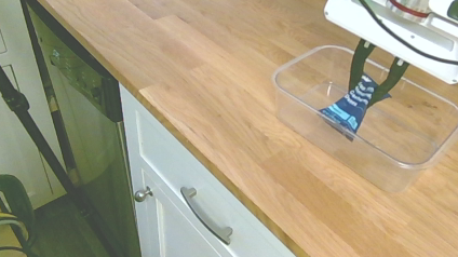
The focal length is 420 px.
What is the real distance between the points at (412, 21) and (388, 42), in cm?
4.1
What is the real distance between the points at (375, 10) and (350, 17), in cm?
3.5
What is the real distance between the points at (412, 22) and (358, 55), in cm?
9.0
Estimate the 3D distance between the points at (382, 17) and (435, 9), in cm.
7.2
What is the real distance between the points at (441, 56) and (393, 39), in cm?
6.1
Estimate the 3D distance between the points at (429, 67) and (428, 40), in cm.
3.5
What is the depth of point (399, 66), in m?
0.559
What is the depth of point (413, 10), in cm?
50.2
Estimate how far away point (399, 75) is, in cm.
56.4
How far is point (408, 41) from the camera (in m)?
0.531
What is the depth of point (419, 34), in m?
0.520
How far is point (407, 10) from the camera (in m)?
0.503
